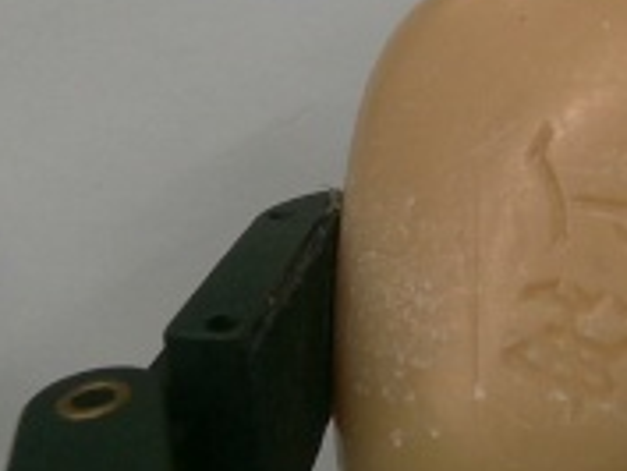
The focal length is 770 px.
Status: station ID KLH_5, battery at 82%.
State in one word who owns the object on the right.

Unknown

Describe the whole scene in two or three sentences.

A dark gripper finger touches the left side of a smooth, tan, rounded object that looks like a bar of soap. The object has markings pressed into its surface and small pale specks near its left edge. Behind them is a plain, light grey surface.

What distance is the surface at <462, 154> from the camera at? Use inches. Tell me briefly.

3.1 inches.

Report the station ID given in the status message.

It's KLH_5.

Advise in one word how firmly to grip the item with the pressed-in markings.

Gently

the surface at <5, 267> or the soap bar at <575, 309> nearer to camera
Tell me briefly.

The soap bar at <575, 309> is in front.

